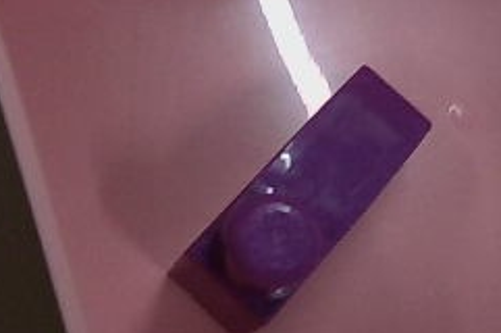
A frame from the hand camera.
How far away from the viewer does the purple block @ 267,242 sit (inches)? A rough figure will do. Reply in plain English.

From the viewpoint of this photo, the purple block @ 267,242 is 11 in away.

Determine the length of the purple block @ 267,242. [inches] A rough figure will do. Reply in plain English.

The overall length of the purple block @ 267,242 works out to 4 in.

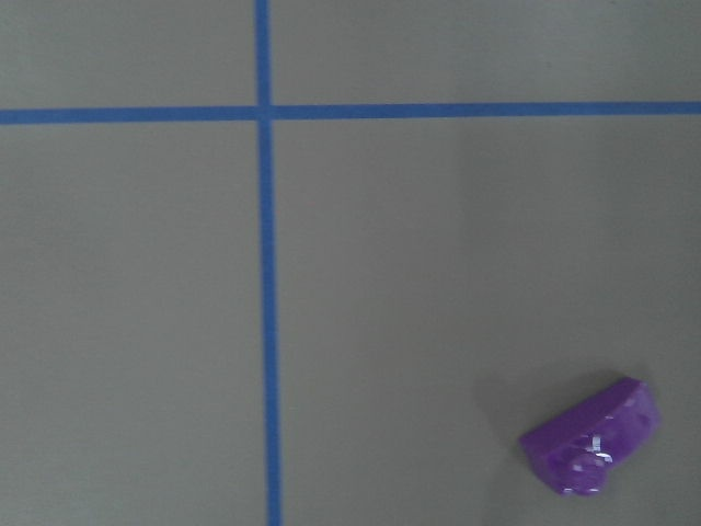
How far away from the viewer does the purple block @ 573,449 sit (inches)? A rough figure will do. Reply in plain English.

From the viewpoint of this photo, the purple block @ 573,449 is 13 in away.

